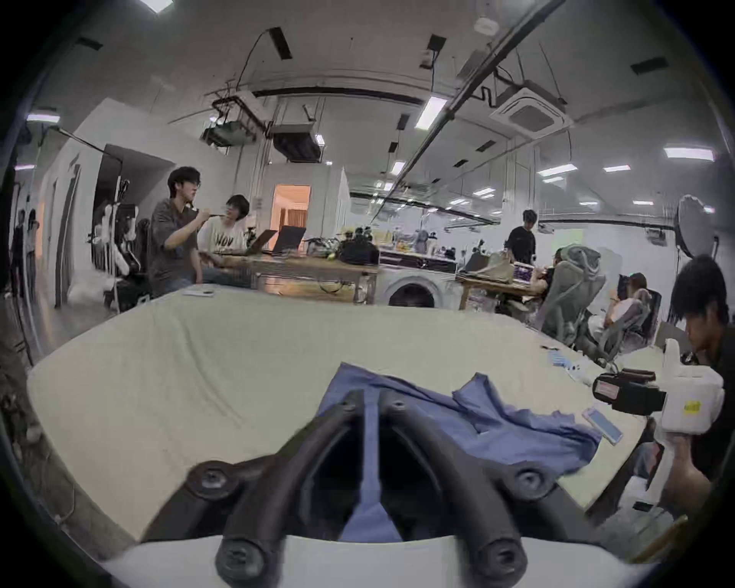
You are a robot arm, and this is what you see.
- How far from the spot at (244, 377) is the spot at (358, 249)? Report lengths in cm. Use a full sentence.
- In the real scene, the spot at (358, 249) and the spot at (244, 377) are separated by 113.1 centimeters, point to point.
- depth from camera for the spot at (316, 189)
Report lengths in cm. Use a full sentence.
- The range from the camera to the spot at (316, 189) is 580.3 centimeters.
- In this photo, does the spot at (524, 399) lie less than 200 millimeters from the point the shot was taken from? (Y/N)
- N
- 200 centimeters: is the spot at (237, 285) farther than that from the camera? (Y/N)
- N
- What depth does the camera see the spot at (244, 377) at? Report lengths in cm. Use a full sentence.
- In camera coordinates, the spot at (244, 377) has a depth of 41.4 centimeters.
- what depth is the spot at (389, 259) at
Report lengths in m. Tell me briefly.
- The spot at (389, 259) sits 1.477 meters from the camera.
